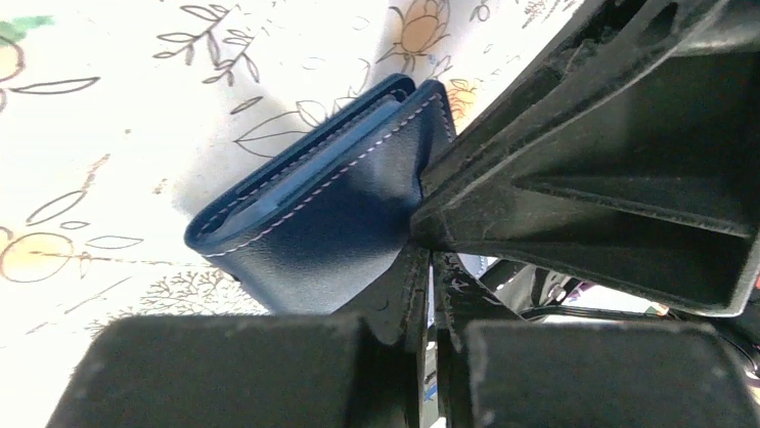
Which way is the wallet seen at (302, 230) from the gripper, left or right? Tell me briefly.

Going by the photo, left.

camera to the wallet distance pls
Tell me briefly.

Somewhere near 113 millimeters.

